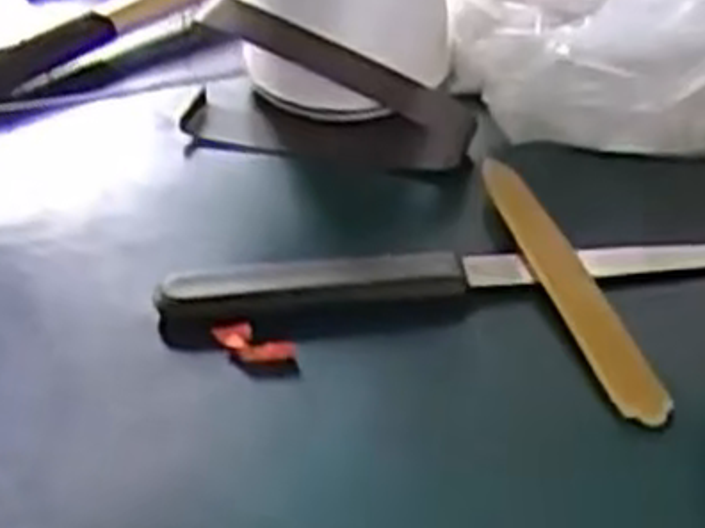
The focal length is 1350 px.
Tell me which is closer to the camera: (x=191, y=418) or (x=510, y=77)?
(x=191, y=418)

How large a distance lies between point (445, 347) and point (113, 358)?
128 mm

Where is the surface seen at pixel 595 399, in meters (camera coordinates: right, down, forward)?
(0.088, 0.049, 0.493)

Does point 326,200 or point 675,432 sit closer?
point 675,432

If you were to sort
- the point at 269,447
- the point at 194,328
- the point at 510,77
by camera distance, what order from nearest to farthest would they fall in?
the point at 269,447
the point at 194,328
the point at 510,77

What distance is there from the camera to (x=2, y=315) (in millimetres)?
546

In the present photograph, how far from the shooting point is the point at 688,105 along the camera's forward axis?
0.602 meters

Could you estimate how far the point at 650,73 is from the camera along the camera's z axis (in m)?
0.583

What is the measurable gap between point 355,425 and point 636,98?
0.209m

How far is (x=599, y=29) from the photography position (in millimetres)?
584

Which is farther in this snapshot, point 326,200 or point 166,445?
point 326,200

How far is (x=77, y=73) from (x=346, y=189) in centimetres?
18.8

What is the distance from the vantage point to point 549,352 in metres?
0.515

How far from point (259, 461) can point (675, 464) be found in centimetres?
14.2

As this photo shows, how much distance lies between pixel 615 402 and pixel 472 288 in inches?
3.23

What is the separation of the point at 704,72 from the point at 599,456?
19.9cm

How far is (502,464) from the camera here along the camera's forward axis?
0.468 meters

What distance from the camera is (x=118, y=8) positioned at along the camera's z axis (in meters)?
0.757

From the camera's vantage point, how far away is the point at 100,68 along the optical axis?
73.5 centimetres

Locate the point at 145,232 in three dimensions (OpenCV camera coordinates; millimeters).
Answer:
(-90, -14, 586)

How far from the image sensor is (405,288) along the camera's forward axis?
548mm

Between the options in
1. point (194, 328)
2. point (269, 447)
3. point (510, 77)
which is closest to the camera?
point (269, 447)

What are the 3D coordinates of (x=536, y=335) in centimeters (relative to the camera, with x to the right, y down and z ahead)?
(7.1, 2.7, 52.4)
